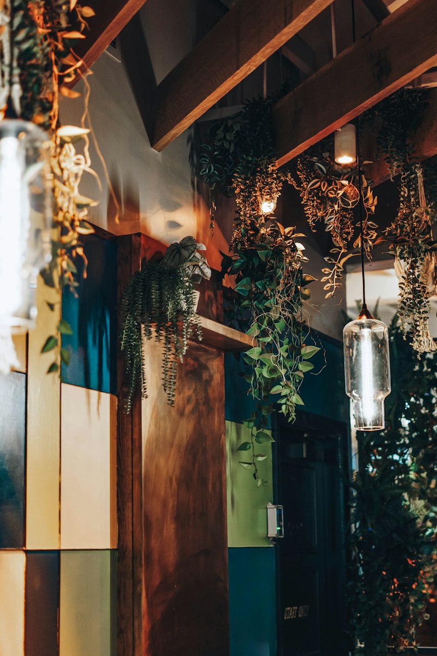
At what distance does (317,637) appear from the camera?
598 cm

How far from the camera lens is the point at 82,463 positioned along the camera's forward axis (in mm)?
3380

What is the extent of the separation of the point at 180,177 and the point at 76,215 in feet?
8.55

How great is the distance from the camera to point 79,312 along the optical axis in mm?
3485

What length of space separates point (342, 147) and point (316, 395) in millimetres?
2080

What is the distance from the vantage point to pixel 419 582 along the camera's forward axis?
19.3 ft

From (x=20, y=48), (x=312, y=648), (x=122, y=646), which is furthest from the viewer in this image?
(x=312, y=648)

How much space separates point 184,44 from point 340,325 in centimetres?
285

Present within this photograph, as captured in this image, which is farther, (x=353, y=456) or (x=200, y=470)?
(x=353, y=456)

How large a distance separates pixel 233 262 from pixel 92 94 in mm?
1221

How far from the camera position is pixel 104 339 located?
3.65 m

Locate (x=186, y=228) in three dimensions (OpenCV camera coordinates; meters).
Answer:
(-0.17, -0.54, 4.53)

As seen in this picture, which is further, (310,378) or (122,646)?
(310,378)

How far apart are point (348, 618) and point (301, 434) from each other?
1.59 m

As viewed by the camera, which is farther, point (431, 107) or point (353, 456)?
point (353, 456)

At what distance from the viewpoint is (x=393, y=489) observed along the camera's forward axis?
6075 millimetres

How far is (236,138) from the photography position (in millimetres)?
4572

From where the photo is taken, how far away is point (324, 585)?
243 inches

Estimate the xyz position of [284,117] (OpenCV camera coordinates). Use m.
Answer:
(0.36, -1.14, 4.52)

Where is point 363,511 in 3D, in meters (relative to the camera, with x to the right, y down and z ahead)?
(1.05, 1.33, 6.12)

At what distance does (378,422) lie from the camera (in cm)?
350

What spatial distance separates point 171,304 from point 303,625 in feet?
10.4

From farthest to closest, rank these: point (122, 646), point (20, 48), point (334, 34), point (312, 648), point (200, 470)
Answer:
point (312, 648) → point (334, 34) → point (200, 470) → point (122, 646) → point (20, 48)
